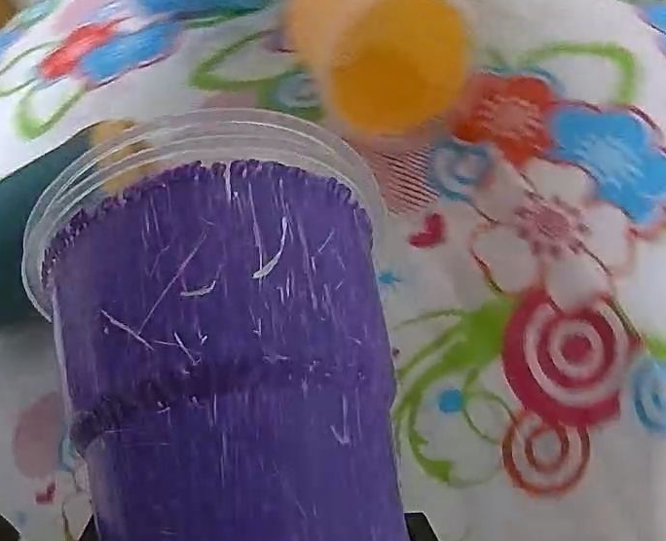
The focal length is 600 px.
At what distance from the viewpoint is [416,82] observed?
260 millimetres

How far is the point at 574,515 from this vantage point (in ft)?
0.55

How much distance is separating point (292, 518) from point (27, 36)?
0.48 metres

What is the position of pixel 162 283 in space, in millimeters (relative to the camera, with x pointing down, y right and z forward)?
(2, -25, 86)

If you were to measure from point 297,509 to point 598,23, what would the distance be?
32.4 centimetres

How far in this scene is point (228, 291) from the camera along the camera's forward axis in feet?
0.28

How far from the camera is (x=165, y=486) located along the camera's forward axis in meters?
0.08

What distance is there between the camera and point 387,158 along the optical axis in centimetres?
26.2

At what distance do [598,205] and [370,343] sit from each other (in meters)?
0.17

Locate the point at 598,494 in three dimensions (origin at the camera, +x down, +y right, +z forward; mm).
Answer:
(67, 87, 168)

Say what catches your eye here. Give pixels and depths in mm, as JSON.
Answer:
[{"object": "purple cup", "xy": [234, 390], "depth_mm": 82}, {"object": "flowered tablecloth", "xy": [603, 487], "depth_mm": 169}]

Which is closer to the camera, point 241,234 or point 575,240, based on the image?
point 241,234

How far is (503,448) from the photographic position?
0.600 feet

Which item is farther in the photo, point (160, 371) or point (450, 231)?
point (450, 231)

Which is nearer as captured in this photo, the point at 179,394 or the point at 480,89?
the point at 179,394

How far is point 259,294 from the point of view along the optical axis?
8.8 cm

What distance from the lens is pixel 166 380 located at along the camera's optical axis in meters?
0.08

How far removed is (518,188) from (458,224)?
0.03 m
